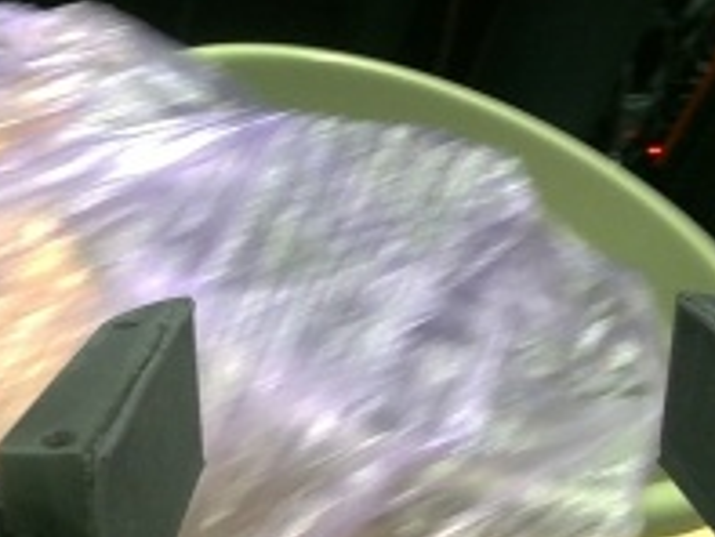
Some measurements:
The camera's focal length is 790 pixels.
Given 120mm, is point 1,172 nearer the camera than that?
no

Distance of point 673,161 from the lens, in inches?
80.6in

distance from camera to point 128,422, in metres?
0.072m

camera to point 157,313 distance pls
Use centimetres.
9.3cm

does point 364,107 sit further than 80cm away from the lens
no

